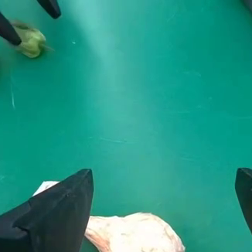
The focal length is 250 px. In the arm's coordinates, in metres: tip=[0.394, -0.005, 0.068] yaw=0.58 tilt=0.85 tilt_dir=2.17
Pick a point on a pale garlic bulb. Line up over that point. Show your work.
Pale garlic bulb: at (139, 241)
Going straight down, the gripper lands at: (155, 218)
Offset right in the image ≈ -0.010 m
Offset up in the image ≈ -0.019 m
Image right, in the arm's axes = (cos(yaw), sin(yaw)) = (cos(0.58), sin(0.58)) = (0.836, 0.548)
Image up, in the arm's axes = (-sin(yaw), cos(yaw)) = (-0.548, 0.836)
Move = offset right × image right + offset up × image up = -0.010 × (0.836, 0.548) + (-0.019) × (-0.548, 0.836) = (0.002, -0.021) m
Target = tip + move = (0.394, -0.005) + (0.002, -0.021) = (0.396, -0.026) m
Distance to move = √(0.002² + (-0.021)²) = 0.021 m
Lined up already (within 0.02 m)? 0.021 ≥ 0.02, so no
